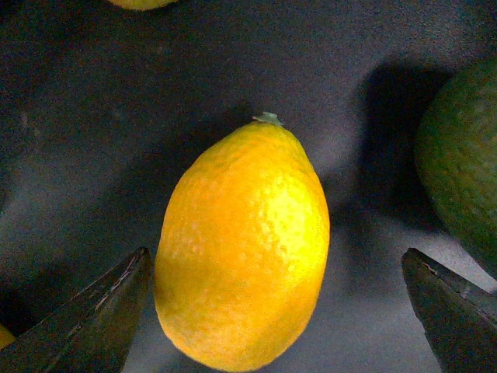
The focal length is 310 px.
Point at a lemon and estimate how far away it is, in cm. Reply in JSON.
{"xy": [242, 248], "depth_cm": 8.0}
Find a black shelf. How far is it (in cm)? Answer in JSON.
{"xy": [85, 109], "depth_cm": 13.6}
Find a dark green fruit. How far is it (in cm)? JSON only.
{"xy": [461, 171], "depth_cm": 8.3}
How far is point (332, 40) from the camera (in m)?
0.12
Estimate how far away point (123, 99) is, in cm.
13.3
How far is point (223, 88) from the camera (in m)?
0.13
